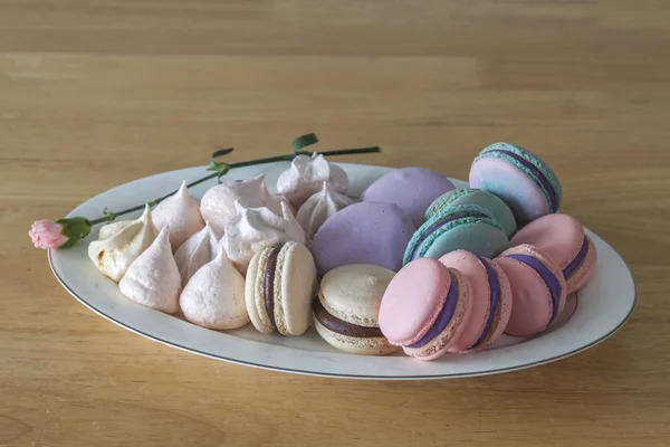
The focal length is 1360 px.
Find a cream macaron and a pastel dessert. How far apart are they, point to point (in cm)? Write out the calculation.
Cream macaron: at (280, 288), depth ≈ 65.4 cm
Pastel dessert: at (363, 237), depth ≈ 70.1 cm
Difference in the image plane ≈ 4.7 cm
Depth difference = 70.1 - 65.4 = 4.7 cm
Distance = sqrt(difference in the image plane^2 + depth difference^2) = sqrt(4.7^2 + 4.7^2) = 6.6 cm
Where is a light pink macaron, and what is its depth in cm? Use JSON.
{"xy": [424, 308], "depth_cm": 61.7}
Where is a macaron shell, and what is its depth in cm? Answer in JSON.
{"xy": [476, 296], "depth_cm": 63.1}
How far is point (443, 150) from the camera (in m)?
0.917
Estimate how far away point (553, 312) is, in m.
0.657
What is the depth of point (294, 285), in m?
0.655
